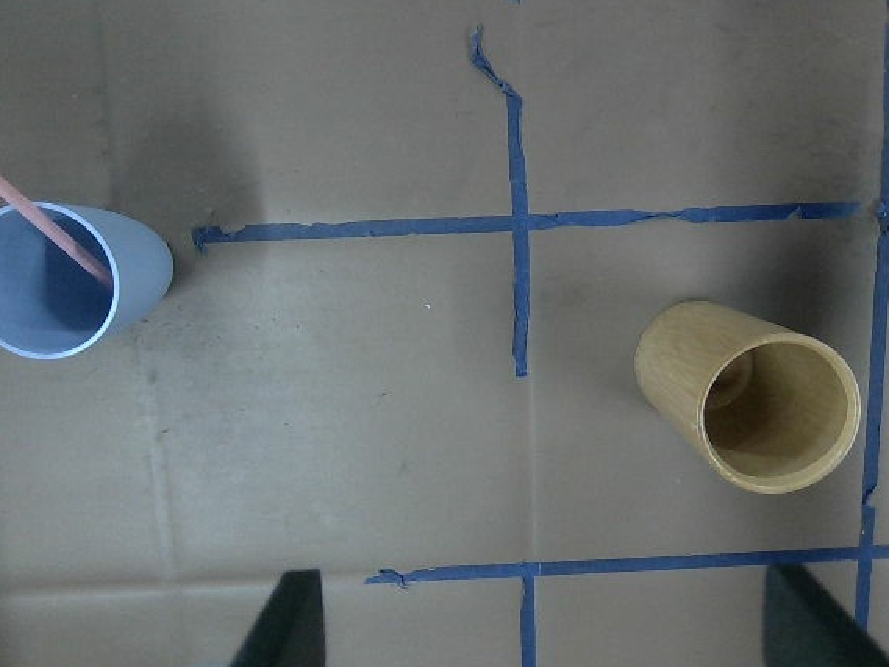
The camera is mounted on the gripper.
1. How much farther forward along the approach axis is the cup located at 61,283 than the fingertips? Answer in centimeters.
27.0
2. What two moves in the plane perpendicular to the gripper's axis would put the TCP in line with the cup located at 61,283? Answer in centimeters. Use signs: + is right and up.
-26.2, 5.6
